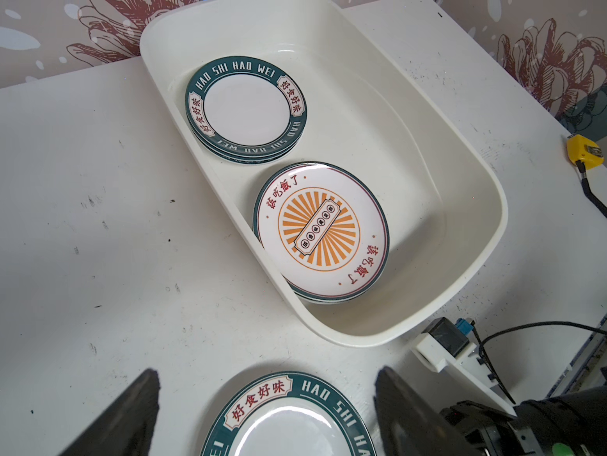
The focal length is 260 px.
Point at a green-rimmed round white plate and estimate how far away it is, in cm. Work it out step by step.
Position in the image: (287, 424)
Edges: (216, 420), (362, 420)
Apparent size = 362 - 216 = 146 px
Actual size ≈ 15.1 cm
Distance = focal length * actual size / apparent size = 260 * 15.1 / 146 = 26.9 cm
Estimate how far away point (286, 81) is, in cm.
42.4
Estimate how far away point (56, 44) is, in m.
0.381
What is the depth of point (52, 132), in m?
0.359
